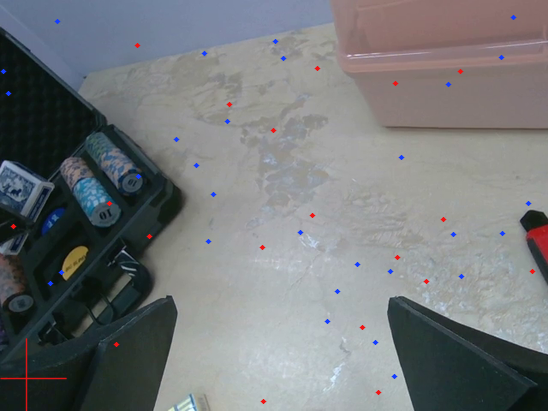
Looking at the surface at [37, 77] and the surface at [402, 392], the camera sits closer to the surface at [402, 392].
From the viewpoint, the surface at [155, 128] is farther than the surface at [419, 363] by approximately 513 millimetres.
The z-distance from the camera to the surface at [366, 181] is 403 millimetres.
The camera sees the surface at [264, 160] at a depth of 484 millimetres.
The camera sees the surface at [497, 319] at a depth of 291 millimetres.
